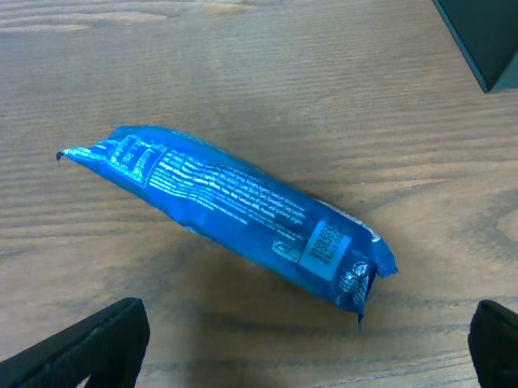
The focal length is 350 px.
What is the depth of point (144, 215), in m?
0.211
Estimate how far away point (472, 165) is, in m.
0.226
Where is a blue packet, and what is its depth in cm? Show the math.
Position in the image: (218, 195)
Endpoints: (108, 139), (374, 276)
Size in pixels = √((374 − 108)² + (276 − 139)²) = 299 px
Actual size ≈ 15.5 cm
Depth = focal length × actual size / size in pixels = 350 × 15.5 / 299 = 18.1 cm
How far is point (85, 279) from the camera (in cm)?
19.5
